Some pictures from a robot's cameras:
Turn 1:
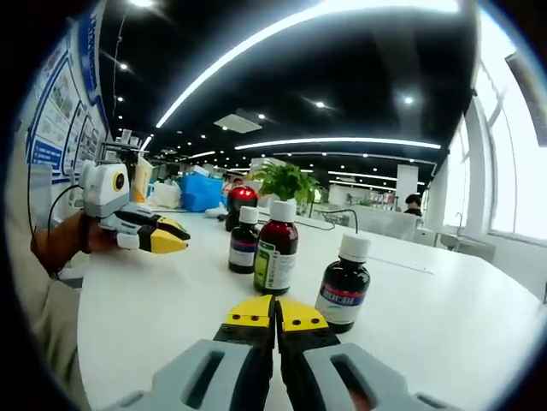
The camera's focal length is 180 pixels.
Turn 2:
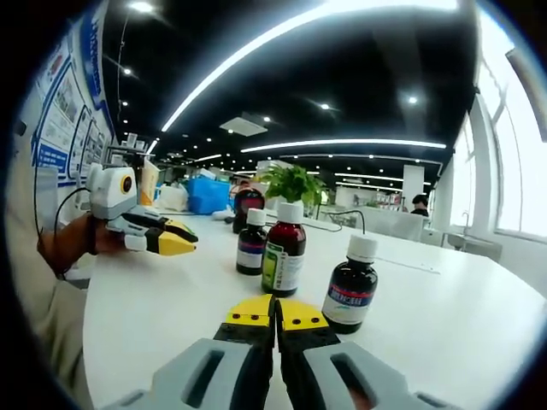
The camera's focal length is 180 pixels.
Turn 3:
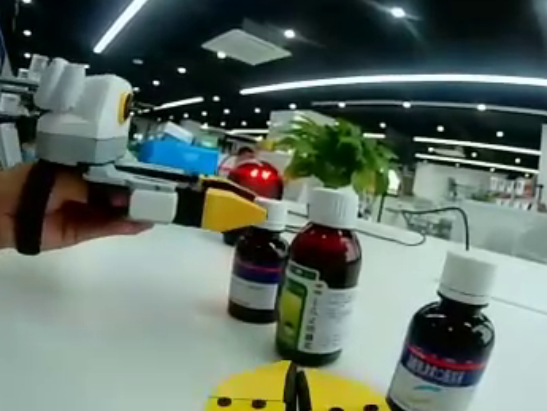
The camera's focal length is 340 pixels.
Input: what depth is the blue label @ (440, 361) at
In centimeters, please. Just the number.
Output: 13
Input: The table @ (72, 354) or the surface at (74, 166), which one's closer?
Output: table @ (72, 354)
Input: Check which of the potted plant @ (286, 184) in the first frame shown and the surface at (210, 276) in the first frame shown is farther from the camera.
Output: potted plant @ (286, 184) in the first frame shown
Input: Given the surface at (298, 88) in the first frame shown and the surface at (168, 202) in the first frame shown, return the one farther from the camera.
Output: surface at (298, 88) in the first frame shown
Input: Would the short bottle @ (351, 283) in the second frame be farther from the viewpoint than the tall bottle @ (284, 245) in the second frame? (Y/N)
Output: N
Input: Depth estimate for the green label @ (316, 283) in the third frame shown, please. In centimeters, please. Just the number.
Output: 19
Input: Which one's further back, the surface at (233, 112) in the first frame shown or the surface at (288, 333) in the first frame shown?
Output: surface at (233, 112) in the first frame shown
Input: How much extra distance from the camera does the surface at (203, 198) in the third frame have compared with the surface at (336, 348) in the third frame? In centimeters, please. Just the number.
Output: 3
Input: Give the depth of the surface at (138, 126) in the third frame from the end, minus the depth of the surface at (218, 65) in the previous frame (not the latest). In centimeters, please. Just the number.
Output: 202
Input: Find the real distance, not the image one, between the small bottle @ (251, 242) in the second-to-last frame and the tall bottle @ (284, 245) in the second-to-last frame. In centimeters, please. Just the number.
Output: 7
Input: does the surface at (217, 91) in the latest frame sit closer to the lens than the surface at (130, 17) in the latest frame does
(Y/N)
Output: N
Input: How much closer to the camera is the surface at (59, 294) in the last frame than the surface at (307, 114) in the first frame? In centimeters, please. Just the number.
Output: 311
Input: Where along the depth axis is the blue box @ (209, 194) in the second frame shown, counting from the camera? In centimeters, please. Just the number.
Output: 72
